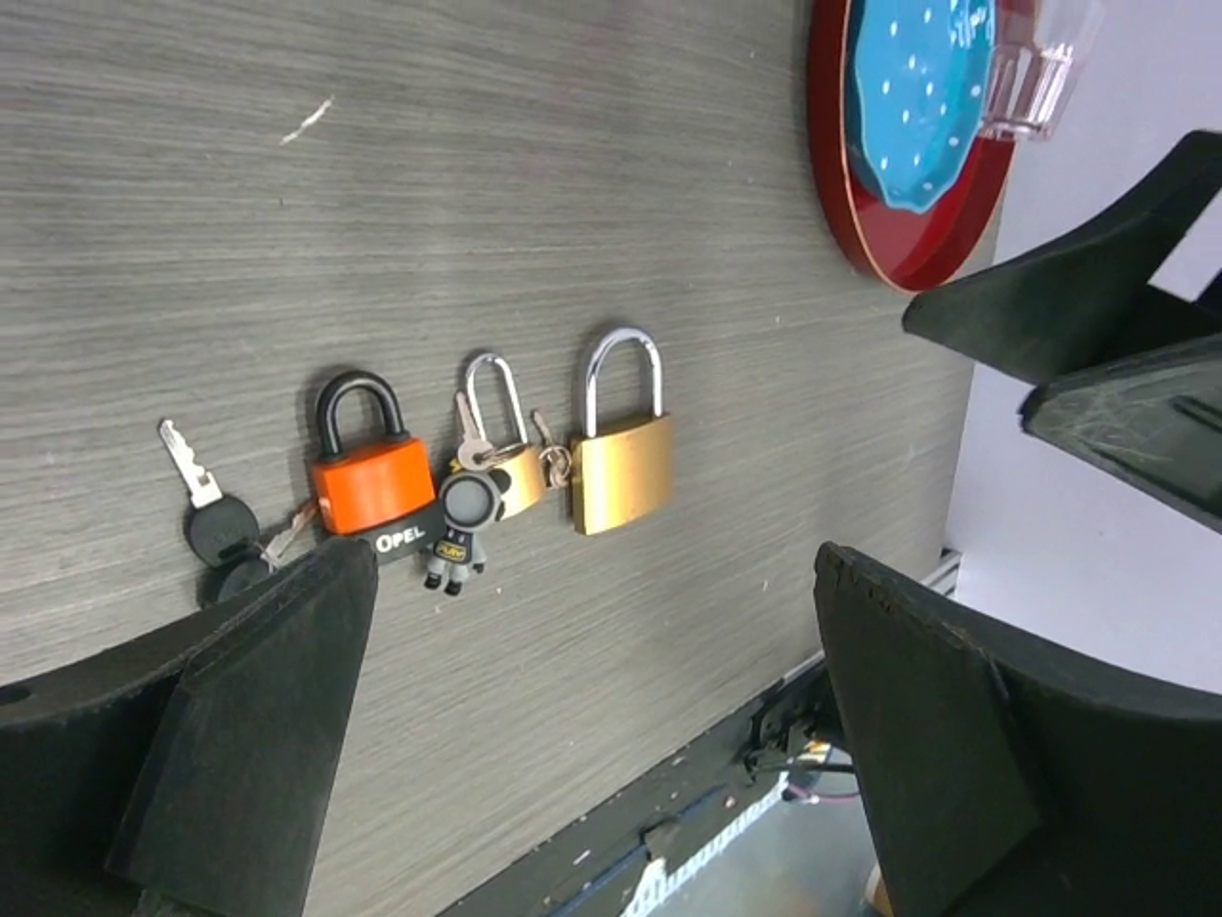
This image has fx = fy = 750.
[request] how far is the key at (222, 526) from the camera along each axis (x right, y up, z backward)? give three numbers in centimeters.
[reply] (-13.4, -2.2, -25.6)
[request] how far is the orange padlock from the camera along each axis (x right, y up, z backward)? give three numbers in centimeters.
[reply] (-8.8, -1.0, -27.7)
